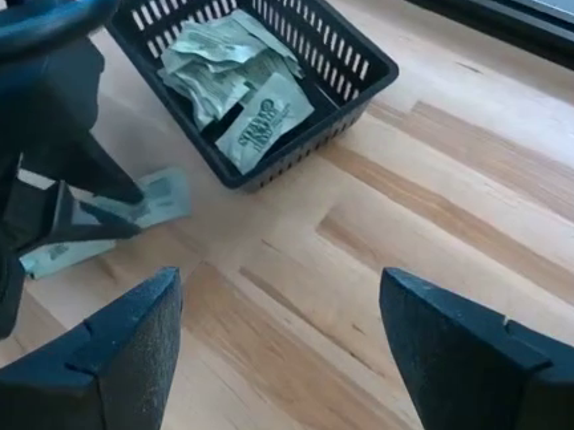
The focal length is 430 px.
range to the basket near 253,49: 10.8 inches
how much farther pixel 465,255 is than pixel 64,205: 2.0 inches
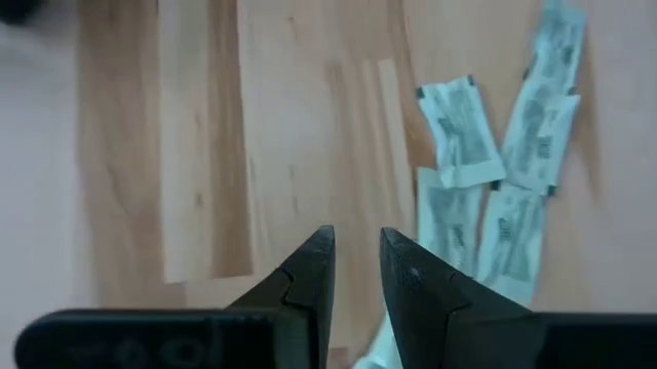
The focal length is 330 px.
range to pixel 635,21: 8.2 inches
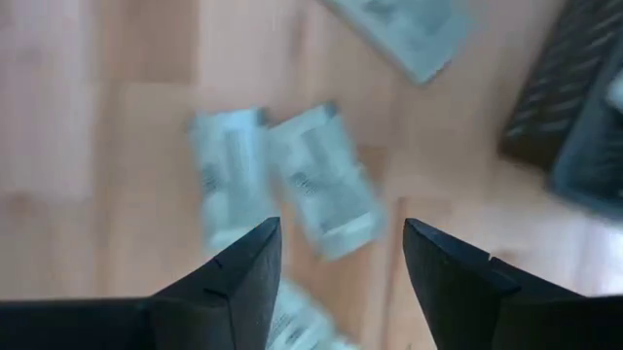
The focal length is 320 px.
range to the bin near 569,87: 3.9 inches
